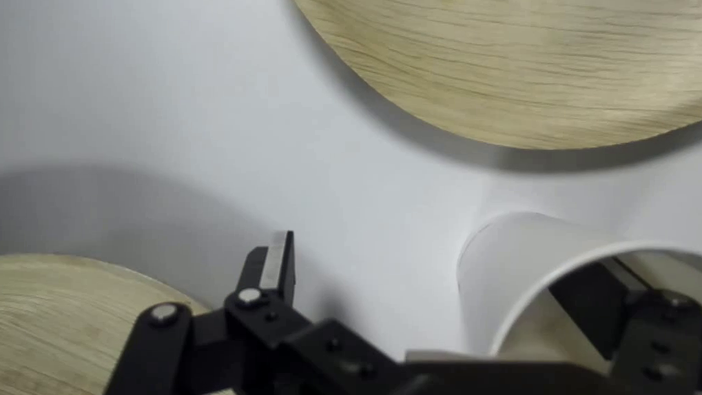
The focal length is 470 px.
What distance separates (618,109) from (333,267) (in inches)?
5.14

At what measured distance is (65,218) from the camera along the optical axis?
0.686 ft

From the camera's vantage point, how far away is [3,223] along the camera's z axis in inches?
8.26

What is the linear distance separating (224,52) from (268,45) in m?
0.019

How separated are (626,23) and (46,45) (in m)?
0.238

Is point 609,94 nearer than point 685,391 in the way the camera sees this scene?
No

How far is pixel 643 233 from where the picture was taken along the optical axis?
0.209m

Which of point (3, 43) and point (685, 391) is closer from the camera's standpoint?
point (685, 391)

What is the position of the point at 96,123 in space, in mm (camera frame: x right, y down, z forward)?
(-112, -32, 201)

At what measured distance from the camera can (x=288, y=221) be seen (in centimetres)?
20.8

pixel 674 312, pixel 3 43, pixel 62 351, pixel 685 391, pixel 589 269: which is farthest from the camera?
pixel 62 351

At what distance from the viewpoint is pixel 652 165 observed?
8.01 inches

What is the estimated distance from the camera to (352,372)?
3.30 inches

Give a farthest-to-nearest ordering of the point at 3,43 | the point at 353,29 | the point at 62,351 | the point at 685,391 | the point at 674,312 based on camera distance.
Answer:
1. the point at 62,351
2. the point at 3,43
3. the point at 353,29
4. the point at 674,312
5. the point at 685,391

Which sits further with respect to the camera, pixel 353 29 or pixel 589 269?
pixel 353 29

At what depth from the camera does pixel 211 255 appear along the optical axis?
0.695 feet

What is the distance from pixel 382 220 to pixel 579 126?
0.281ft

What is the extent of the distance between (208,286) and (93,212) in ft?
0.203

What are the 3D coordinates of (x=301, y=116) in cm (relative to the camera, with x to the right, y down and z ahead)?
(-2.1, -3.5, 20.0)

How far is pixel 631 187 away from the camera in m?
0.205

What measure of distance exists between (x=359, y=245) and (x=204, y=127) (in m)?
0.085

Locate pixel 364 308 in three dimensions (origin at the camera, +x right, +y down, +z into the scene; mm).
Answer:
(6, 51, 216)

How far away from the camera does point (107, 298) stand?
0.209 meters
